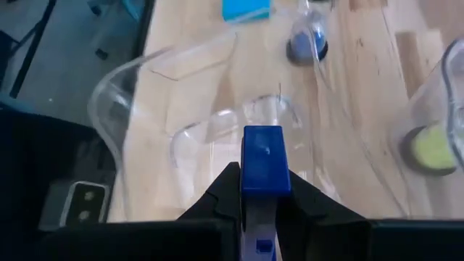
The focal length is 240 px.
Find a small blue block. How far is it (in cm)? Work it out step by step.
Pixel: (235, 10)
Endpoints: (222, 10), (268, 10)
Span in the image = 268 - 222 = 46 px
Physical span: about 5.8 cm
Depth = focal length * physical span / span in the image = 240 * 5.8 / 46 = 30.3 cm
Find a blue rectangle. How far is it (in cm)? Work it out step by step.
Pixel: (264, 166)
Endpoints: (241, 161), (286, 161)
Span in the image = 286 - 241 = 45 px
Physical span: about 1.6 cm
Depth = focal length * physical span / span in the image = 240 * 1.6 / 45 = 8.5 cm
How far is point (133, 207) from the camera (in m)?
0.25
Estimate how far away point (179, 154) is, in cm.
25.9
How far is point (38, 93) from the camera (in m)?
1.43
